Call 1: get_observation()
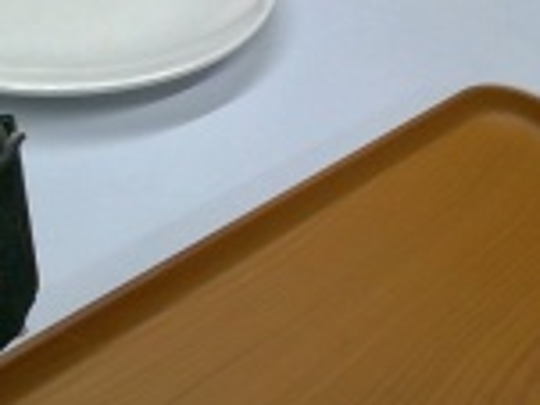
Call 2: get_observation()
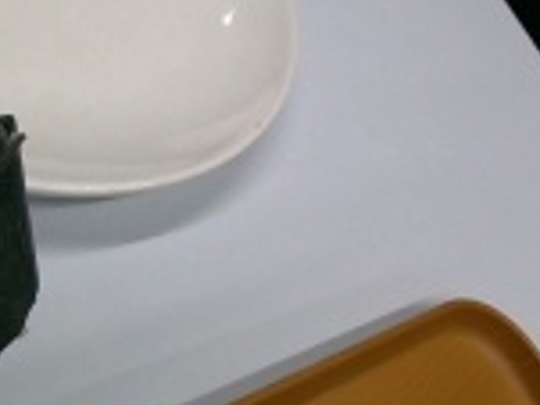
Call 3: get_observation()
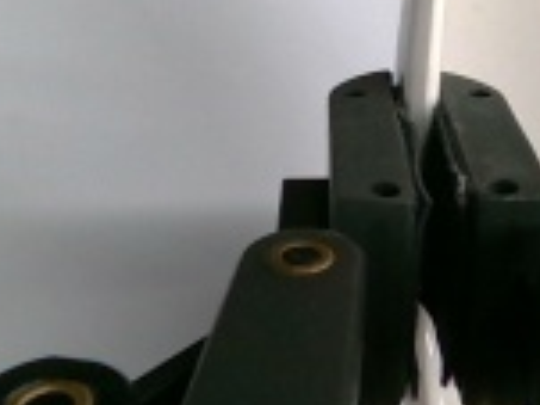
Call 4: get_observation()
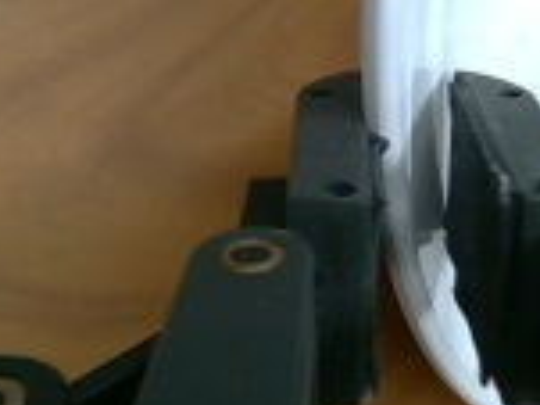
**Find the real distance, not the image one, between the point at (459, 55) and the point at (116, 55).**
0.064 m.

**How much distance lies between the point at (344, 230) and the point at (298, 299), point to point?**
0.015 m.

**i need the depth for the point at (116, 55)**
0.148 m.

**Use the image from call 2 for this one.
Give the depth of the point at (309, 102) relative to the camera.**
0.300 m.

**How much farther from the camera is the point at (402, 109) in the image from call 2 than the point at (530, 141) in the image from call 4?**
0.247 m.

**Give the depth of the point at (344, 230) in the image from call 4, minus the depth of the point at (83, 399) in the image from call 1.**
-0.119 m.

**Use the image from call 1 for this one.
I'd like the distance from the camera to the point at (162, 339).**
0.218 m.

